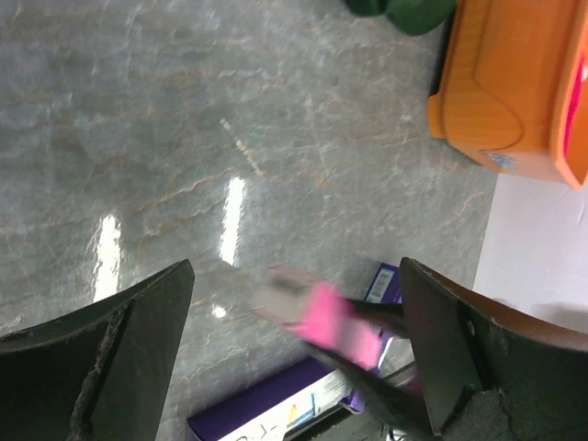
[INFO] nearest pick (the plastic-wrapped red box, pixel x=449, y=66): Not in frame
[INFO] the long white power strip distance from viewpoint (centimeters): Can't see any long white power strip
[INFO] pixel x=112, y=406 camera distance (centimeters): 8.5
